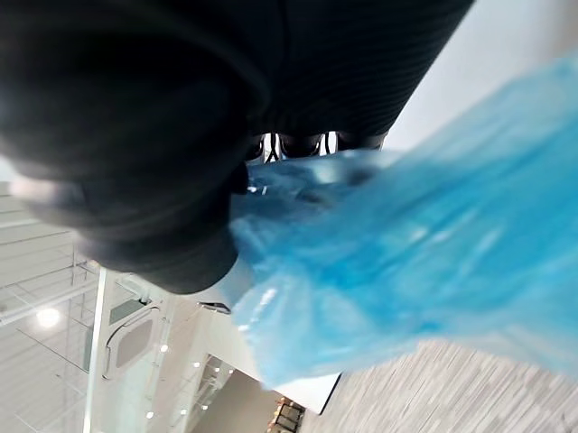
(1) What distance is there between the bag near (424, 244) and point (562, 273)?
Solution: Roughly 5.6cm
(2) How far into the scene is point (200, 291), counting from the camera?
Solution: Roughly 9.1cm
(3) is the camera less than 5cm away from the bag near (424, 244)
True or false?
Solution: False
